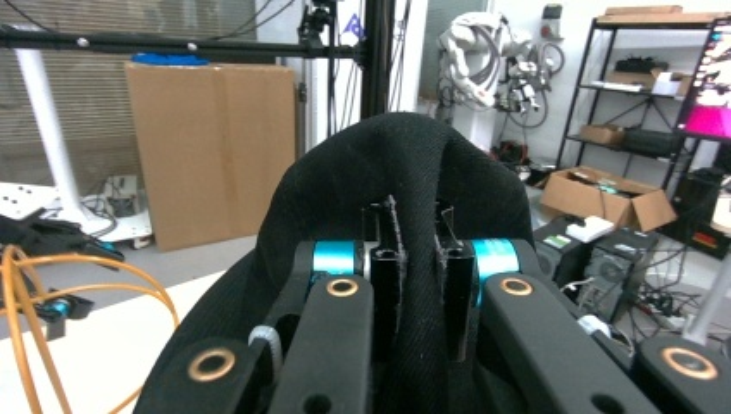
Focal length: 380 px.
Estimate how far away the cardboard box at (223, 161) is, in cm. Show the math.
Real span ≈ 88.5 cm
Edges: (209, 67), (235, 237)
Span in pixels = √((235 - 209)² + (237 - 67)²) = 172 px
Distance from the camera = focal length × real span / span in pixels = 380 × 88.5 / 172 = 195.5 cm
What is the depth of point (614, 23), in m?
2.484
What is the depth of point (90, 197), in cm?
210.1
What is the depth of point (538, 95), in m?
3.108
